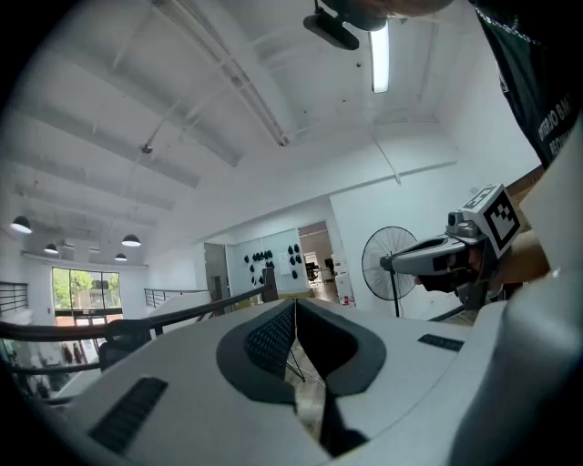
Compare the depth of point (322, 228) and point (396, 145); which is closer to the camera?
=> That would be point (396, 145).
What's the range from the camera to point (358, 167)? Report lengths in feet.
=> It's roughly 5.8 ft from the lens.
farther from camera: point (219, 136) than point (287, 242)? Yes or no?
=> No
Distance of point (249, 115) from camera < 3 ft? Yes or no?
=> No
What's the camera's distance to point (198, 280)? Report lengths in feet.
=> I'd say 10.1 ft.
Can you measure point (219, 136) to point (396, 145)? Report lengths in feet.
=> Somewhere around 9.8 ft.
